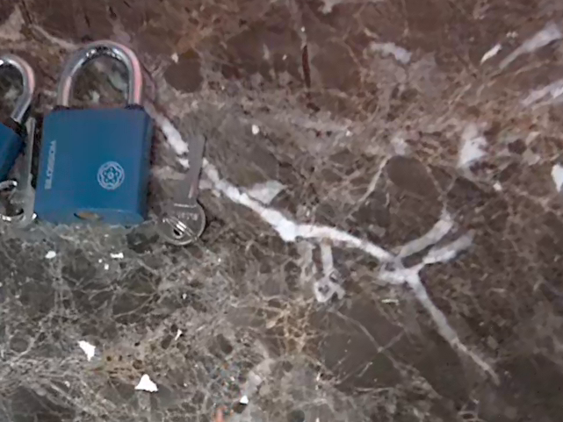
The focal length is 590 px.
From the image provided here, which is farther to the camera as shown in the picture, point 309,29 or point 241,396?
point 309,29

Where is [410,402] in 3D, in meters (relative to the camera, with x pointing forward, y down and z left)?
(0.208, 0.064, -0.045)

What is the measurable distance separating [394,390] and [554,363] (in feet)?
0.174

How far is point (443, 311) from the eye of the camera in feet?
0.712

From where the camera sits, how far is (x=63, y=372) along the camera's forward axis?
0.725ft

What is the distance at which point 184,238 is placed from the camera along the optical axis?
0.760ft

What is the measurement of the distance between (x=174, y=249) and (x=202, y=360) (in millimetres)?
43

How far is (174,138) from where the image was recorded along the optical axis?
0.248 metres

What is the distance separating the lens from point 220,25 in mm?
261

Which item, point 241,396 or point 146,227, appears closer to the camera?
point 241,396

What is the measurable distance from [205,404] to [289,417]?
0.104ft

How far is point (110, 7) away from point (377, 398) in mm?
189

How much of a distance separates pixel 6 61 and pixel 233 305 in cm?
13.9

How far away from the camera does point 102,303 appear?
22.9 cm

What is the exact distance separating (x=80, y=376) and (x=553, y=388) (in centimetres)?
17.1

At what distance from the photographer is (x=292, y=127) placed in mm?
244

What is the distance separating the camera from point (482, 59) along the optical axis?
0.805 ft

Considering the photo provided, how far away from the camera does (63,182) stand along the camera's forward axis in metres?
0.229

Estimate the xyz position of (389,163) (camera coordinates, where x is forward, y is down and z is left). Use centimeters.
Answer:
(23.6, -1.4, -3.8)

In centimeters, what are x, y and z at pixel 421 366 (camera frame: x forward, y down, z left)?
(21.2, 5.3, -4.8)
